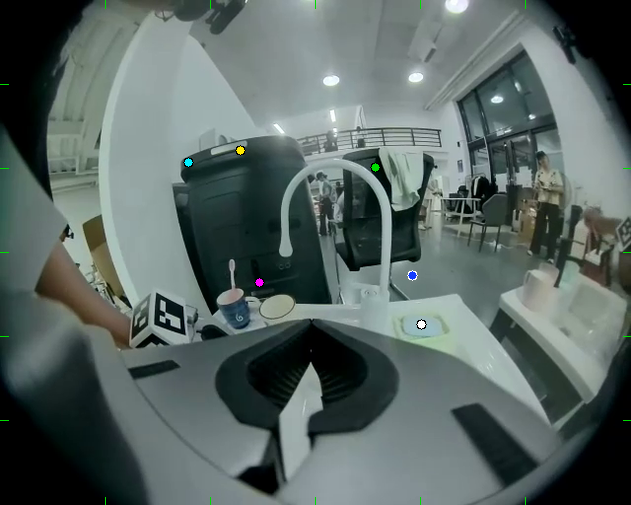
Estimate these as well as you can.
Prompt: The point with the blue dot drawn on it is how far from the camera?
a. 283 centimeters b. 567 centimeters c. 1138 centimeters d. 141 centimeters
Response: d

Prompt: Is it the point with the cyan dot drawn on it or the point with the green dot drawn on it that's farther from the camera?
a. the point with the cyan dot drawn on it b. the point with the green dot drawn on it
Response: b

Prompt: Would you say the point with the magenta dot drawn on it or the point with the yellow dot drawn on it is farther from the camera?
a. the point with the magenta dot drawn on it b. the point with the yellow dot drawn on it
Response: a

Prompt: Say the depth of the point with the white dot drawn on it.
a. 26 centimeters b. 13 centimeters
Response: a

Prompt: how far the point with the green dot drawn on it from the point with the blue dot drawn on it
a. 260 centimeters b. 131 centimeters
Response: b

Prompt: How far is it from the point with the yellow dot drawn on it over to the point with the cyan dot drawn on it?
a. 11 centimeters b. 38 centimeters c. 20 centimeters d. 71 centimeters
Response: c

